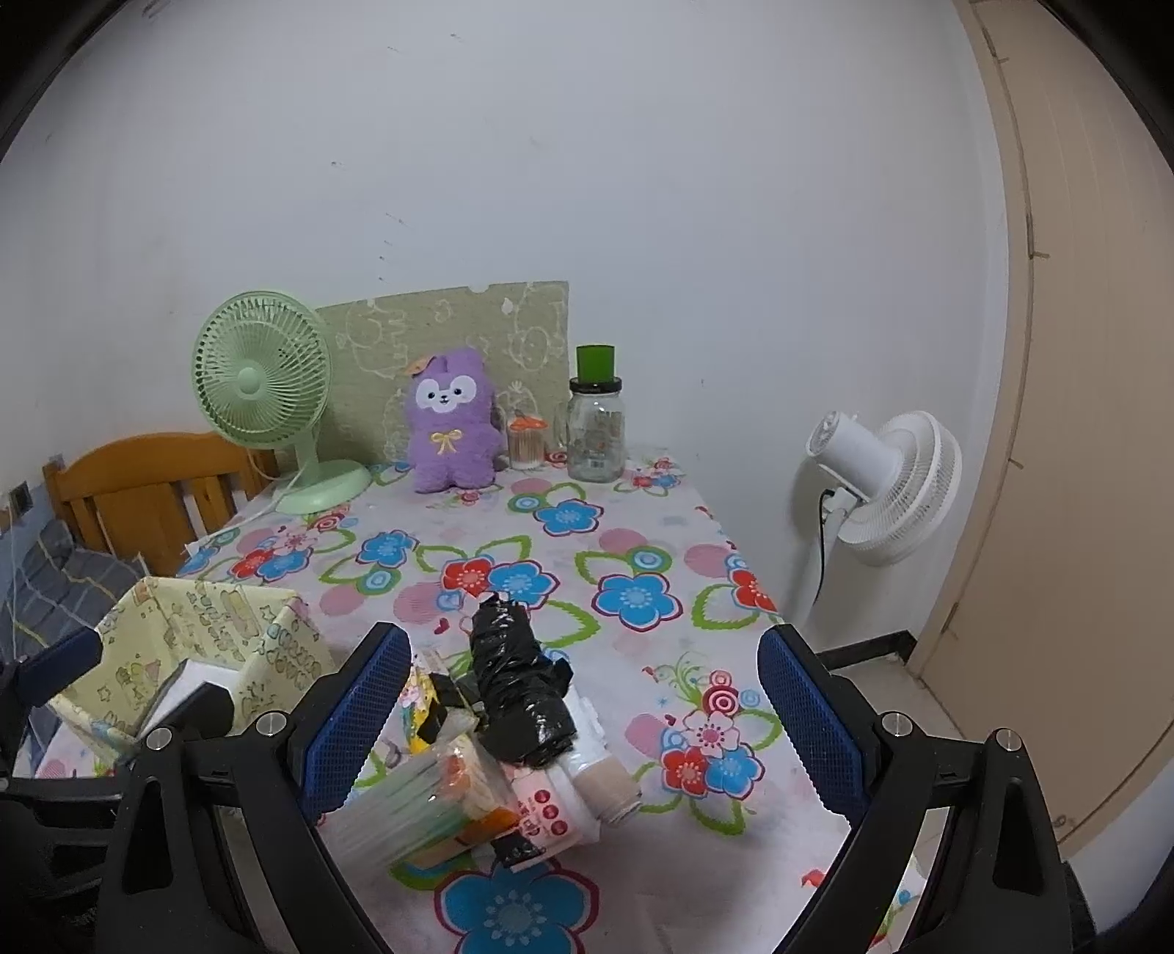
Input: Would a block dropped immediately to the image-left of the green fan crowd the space between the green fan and the jar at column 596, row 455?
Output: no
Input: To slide the jar toward the green fan, which way do I push it, left or right, from the camera's view?
Output: left
